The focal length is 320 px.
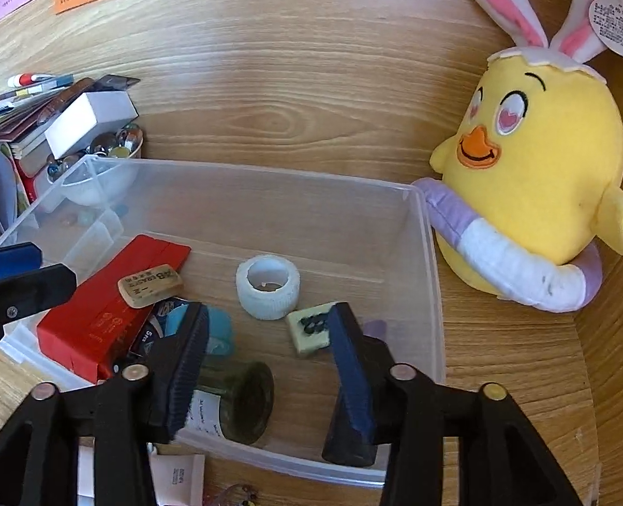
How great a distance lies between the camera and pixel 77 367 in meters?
0.142

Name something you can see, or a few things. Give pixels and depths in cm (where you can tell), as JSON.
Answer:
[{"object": "clear plastic bin", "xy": [430, 282]}, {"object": "red box", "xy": [101, 319], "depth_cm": 16.2}, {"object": "yellow plush chick", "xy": [540, 179]}, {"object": "beige eraser", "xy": [150, 285], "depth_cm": 18.6}, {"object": "dark glass jar", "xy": [241, 397]}, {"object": "white tape roll", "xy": [266, 285], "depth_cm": 20.9}]

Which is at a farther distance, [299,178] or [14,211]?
[14,211]

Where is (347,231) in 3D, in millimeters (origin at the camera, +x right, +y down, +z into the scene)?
(25, -15, 219)

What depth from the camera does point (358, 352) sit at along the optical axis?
8.5cm

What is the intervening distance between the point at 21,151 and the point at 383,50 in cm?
34.8

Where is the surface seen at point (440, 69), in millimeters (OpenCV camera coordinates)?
(119, -155, 229)

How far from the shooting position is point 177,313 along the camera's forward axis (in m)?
0.177

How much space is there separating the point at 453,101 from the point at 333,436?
0.907ft

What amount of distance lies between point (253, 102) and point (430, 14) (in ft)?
0.595

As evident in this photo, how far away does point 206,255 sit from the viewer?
239 millimetres

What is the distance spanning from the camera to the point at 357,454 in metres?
0.125

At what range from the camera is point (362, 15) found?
0.205m

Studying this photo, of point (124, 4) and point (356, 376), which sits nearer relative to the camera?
point (356, 376)

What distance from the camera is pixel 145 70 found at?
247 millimetres

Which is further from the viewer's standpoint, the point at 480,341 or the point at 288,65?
the point at 288,65

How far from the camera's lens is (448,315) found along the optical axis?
21.2 cm

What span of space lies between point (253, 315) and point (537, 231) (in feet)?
0.590
